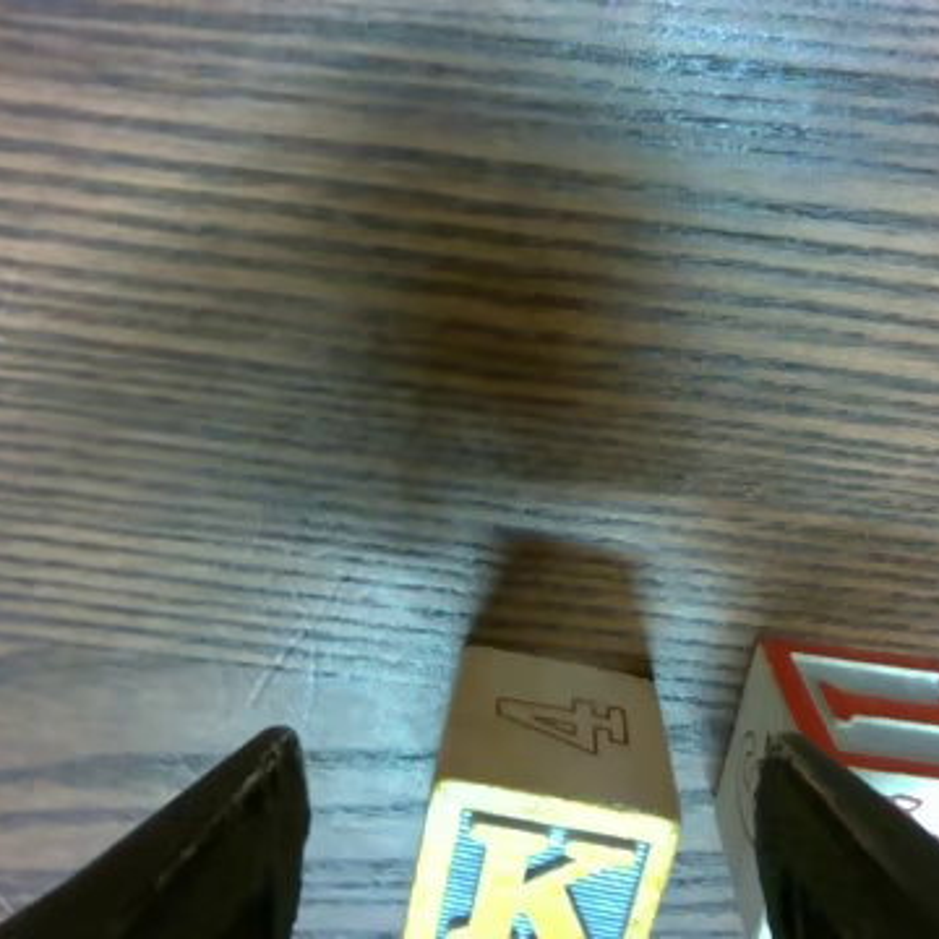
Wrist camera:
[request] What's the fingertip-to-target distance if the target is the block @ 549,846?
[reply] Distance from the claw tips to the block @ 549,846 is estimated at 11 mm.
